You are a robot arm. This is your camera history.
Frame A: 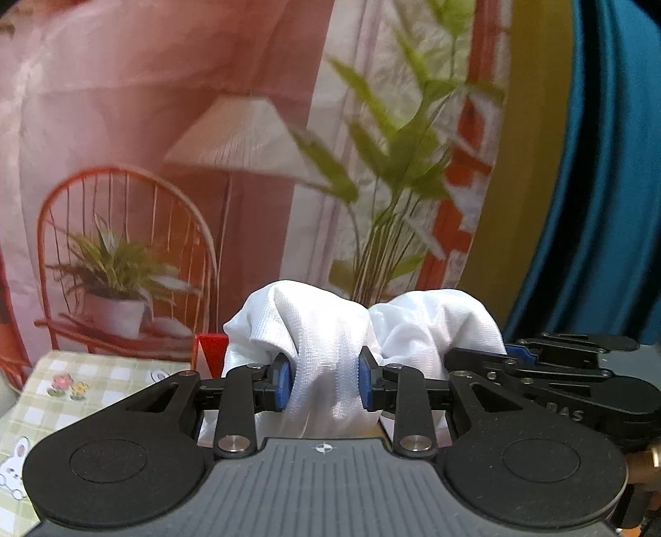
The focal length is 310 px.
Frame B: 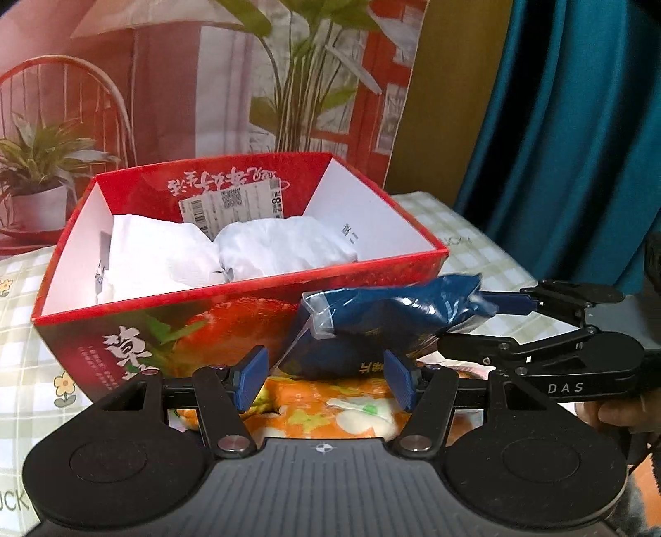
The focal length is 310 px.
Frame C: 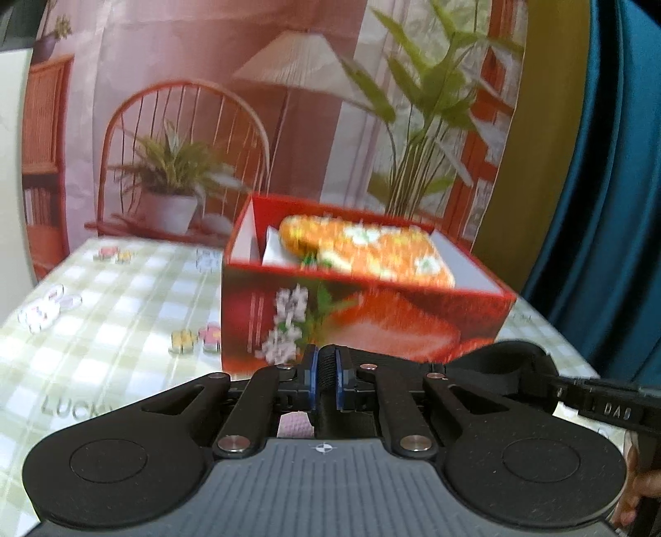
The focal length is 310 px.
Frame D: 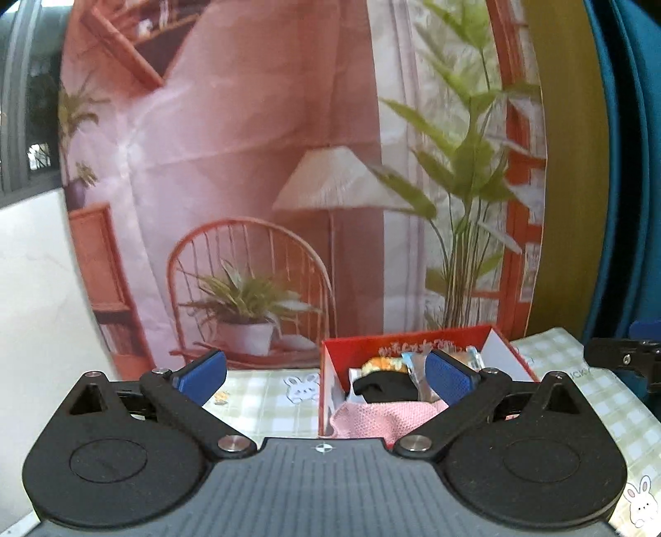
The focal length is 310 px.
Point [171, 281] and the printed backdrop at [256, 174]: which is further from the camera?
Point [171, 281]

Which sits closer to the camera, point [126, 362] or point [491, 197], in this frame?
Point [491, 197]

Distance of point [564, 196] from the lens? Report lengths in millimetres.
541 mm

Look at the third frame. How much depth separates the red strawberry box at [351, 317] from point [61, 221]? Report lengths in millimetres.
303 mm

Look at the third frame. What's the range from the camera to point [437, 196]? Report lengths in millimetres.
627 mm

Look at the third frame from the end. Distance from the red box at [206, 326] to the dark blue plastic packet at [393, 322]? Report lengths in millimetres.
107 mm

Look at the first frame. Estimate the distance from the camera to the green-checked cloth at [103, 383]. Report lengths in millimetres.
372 mm

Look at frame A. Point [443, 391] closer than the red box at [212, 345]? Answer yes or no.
Yes

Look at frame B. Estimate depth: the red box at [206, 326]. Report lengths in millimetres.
175 mm

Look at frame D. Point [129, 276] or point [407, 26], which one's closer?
Point [407, 26]

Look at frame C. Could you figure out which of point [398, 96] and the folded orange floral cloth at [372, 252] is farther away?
Point [398, 96]

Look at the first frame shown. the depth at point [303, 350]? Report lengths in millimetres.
114 mm

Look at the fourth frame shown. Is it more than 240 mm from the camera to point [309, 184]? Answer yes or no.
Yes

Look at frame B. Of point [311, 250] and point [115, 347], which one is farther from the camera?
Point [311, 250]

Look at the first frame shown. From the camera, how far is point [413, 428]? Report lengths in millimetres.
65 mm

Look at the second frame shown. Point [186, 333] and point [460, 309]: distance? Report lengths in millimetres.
160 mm

